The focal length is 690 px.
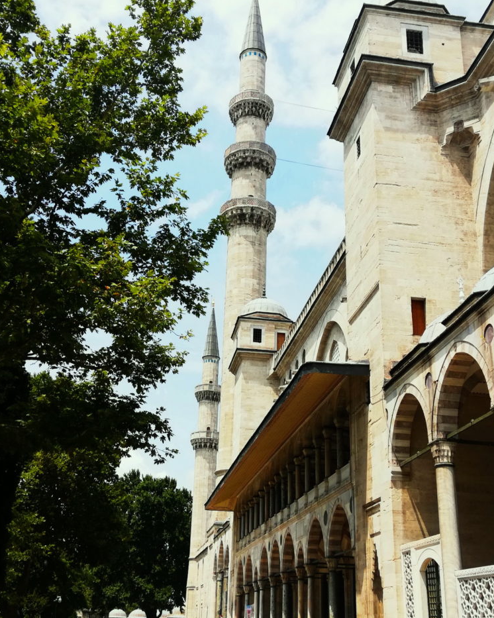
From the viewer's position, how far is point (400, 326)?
15.0m

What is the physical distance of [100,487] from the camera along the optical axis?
28.7 m

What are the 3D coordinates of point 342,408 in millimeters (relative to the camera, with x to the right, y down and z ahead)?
(2485, 2581, 17854)

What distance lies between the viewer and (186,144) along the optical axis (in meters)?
14.4

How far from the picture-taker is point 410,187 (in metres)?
16.5

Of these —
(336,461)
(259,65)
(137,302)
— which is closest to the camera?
(137,302)

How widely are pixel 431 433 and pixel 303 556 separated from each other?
9.50 meters

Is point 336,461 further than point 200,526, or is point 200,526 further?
point 200,526

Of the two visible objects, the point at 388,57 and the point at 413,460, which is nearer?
the point at 413,460

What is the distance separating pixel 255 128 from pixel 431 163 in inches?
1202

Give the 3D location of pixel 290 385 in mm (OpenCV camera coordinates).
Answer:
(1054, 1868, 16706)

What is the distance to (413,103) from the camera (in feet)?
56.5

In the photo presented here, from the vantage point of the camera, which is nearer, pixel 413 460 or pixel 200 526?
pixel 413 460

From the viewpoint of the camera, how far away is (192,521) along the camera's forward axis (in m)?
55.0

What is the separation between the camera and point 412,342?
14928 mm

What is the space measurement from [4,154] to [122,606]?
53586 mm

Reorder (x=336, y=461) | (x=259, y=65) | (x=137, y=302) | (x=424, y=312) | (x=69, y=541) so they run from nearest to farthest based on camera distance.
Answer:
1. (x=137, y=302)
2. (x=424, y=312)
3. (x=336, y=461)
4. (x=69, y=541)
5. (x=259, y=65)

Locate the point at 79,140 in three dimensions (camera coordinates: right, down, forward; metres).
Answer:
(-3.03, -3.04, 12.39)

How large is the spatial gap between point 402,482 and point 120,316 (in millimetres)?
6565

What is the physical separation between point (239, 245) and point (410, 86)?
26.2 metres

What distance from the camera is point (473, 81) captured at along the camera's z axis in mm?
16517

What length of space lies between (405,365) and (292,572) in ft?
38.5

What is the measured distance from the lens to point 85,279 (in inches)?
448
